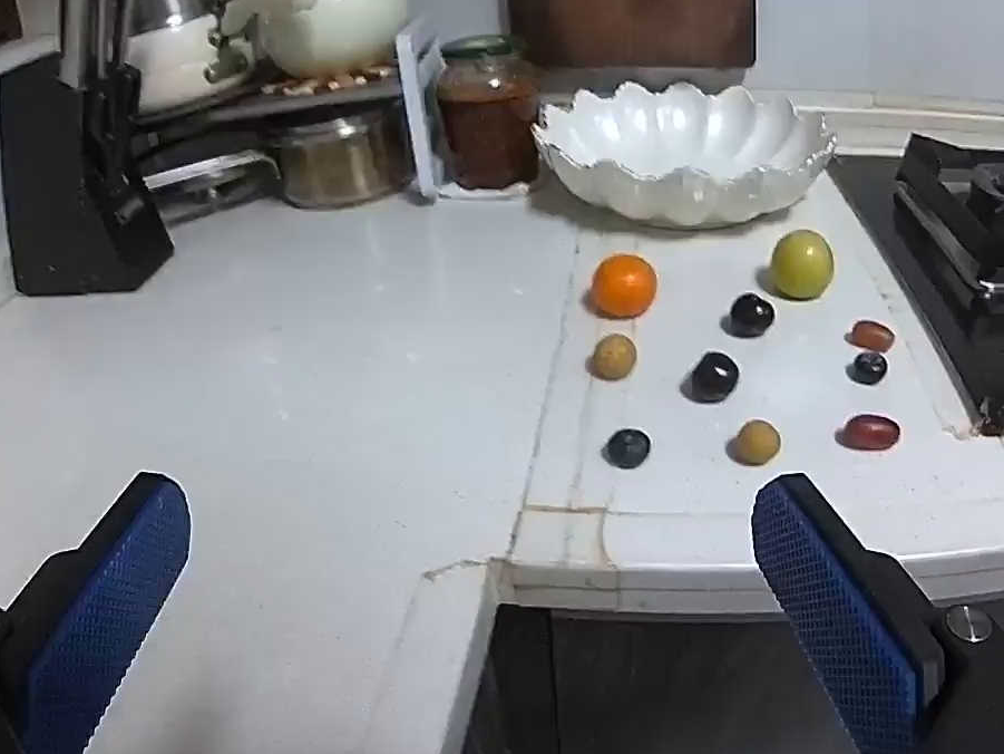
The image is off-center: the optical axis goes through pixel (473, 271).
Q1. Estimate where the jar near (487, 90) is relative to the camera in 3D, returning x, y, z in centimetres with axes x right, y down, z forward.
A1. 1.5, -17.8, 62.1

